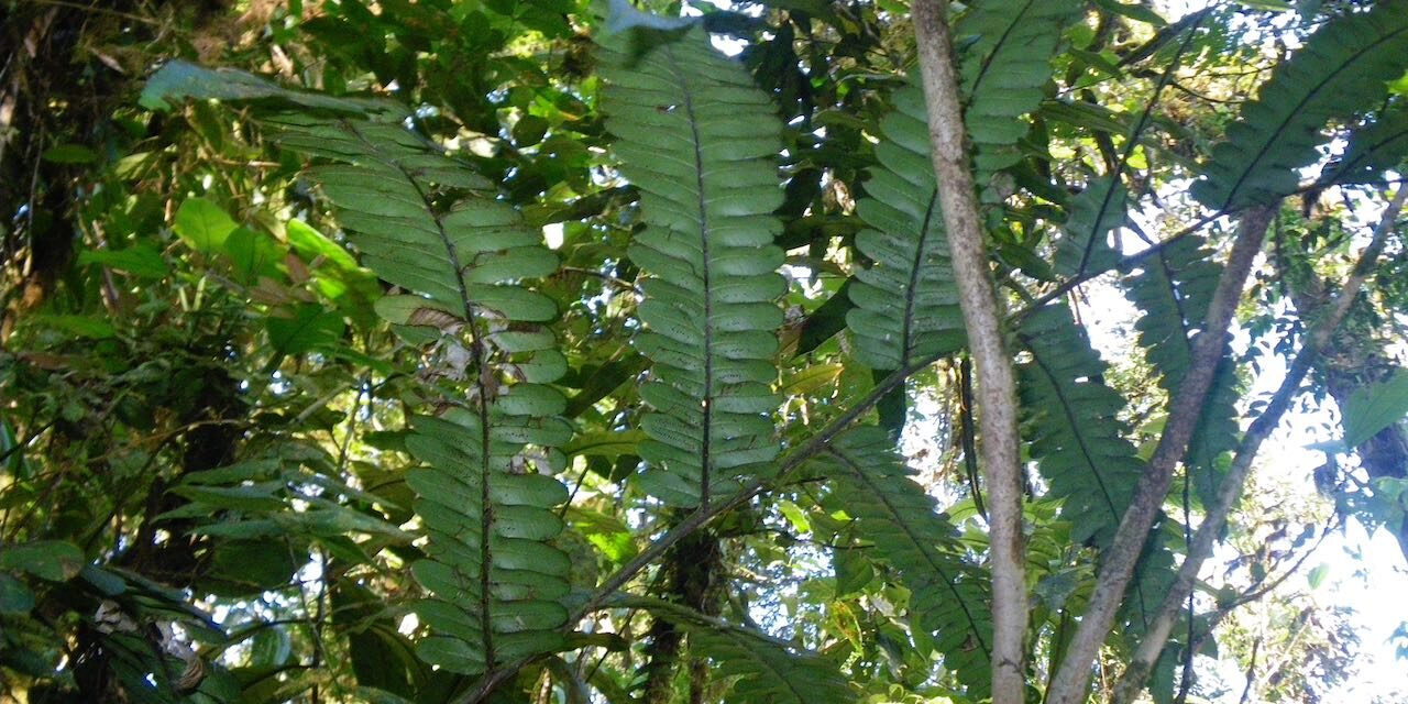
est. length of the green leaflet seen at (482, 345) - 0.46 metres
range to the green leaflet seen at (482, 345) - 1.28 metres
